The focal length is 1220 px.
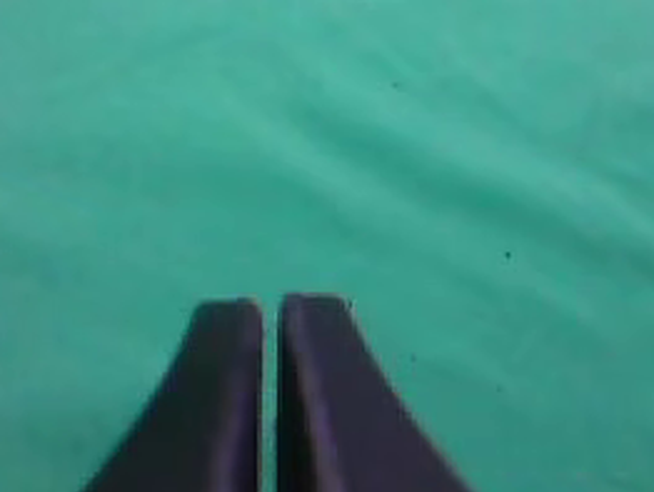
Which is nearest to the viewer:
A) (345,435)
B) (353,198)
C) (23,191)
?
(345,435)

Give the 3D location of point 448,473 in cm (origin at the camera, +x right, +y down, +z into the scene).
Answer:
(0.8, 1.5, 8.8)

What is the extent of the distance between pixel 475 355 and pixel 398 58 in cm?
9.7

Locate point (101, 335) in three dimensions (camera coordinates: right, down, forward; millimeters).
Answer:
(-64, 25, 350)

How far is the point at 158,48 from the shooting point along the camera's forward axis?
1.237 ft

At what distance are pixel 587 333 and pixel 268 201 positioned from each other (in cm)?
10.4

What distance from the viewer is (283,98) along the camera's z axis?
383mm

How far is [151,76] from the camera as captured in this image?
374 millimetres

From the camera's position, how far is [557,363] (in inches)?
14.95

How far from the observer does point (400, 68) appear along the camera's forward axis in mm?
395

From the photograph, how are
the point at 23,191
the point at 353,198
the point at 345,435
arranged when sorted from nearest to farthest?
the point at 345,435 → the point at 23,191 → the point at 353,198

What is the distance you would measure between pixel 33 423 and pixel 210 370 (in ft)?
0.82

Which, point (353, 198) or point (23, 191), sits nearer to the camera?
point (23, 191)

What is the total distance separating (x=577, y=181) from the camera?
1.307ft

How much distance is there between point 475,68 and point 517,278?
0.07 meters

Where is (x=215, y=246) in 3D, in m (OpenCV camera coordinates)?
(-0.033, 0.000, 0.364)

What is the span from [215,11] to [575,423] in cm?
16.5

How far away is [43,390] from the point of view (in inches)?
13.48

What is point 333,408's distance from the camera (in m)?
0.10

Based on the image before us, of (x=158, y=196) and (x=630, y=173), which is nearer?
(x=158, y=196)

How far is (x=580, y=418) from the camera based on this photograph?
37.7 centimetres

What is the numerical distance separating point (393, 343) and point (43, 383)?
0.10 metres

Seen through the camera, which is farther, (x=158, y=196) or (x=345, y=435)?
(x=158, y=196)
